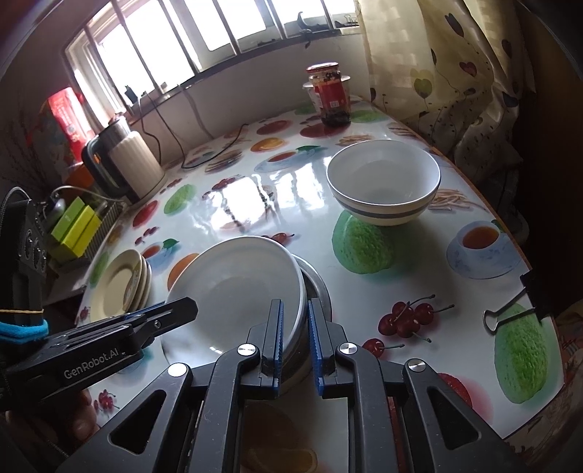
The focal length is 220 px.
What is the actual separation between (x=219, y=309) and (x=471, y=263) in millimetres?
227

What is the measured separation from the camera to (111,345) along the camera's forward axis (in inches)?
2.97

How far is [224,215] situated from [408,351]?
290 mm

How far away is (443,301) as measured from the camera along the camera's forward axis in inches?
6.02

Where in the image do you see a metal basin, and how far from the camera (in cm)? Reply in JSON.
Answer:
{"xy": [317, 287], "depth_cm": 15.8}

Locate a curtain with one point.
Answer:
[448,73]

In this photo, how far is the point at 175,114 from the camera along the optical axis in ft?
1.824

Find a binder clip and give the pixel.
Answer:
(510, 309)

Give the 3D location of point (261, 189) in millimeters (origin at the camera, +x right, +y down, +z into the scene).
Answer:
(-46, -89, 334)

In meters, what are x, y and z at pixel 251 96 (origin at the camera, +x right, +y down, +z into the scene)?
(-0.118, -0.450, 0.549)

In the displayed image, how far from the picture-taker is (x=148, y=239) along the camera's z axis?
365 mm

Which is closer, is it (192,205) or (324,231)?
(324,231)

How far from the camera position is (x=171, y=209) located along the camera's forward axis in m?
0.401

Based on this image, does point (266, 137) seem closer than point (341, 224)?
No

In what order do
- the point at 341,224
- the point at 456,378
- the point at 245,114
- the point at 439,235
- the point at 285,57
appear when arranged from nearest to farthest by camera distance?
1. the point at 456,378
2. the point at 439,235
3. the point at 341,224
4. the point at 285,57
5. the point at 245,114

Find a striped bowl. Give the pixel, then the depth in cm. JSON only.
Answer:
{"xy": [384, 182], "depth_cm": 22.5}

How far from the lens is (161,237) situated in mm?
348

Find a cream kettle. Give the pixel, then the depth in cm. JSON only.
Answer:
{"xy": [133, 167], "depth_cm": 43.0}

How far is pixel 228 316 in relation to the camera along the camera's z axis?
0.159 m

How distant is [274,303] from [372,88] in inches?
24.08

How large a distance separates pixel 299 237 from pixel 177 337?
16.1cm

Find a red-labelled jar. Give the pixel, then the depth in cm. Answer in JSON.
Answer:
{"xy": [331, 96], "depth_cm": 36.0}

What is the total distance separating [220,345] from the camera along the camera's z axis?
0.501 feet
